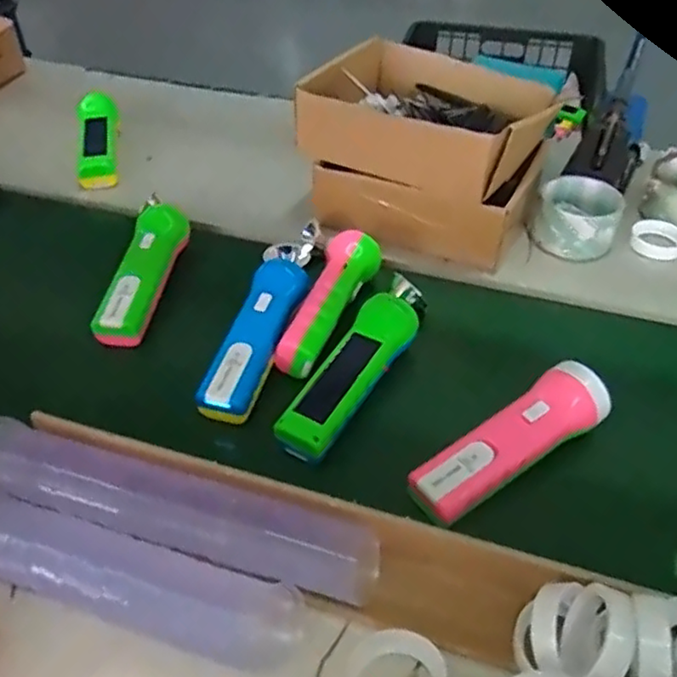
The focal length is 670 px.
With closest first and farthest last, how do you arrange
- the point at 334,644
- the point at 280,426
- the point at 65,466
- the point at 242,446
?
the point at 334,644, the point at 65,466, the point at 280,426, the point at 242,446

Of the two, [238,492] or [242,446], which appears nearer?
[238,492]

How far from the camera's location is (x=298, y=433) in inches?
19.47

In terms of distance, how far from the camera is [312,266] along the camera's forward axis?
654mm

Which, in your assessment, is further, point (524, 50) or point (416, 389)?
point (524, 50)

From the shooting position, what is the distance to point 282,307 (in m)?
0.584

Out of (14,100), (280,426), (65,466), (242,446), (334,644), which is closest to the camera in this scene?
(334,644)

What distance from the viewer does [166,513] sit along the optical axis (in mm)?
429

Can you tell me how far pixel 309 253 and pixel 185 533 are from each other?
0.318 m

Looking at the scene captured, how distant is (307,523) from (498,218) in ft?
1.147

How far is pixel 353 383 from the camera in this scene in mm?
522

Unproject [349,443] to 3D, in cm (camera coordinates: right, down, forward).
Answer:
(0.9, 8.4, 53.6)

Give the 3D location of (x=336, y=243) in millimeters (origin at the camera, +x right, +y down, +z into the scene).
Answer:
(-2, -91, 641)

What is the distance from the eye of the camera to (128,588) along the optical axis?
0.402 meters

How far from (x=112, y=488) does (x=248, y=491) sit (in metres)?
0.092

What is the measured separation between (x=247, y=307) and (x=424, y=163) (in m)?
0.210

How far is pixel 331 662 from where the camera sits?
1.298 ft

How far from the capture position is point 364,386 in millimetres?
530

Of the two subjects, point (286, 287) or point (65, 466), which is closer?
point (65, 466)

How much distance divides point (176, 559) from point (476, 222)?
0.402m

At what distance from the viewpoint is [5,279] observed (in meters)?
0.800

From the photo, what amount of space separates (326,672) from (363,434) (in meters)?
0.191

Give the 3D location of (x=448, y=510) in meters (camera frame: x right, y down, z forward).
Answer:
(0.074, 0.116, 0.454)
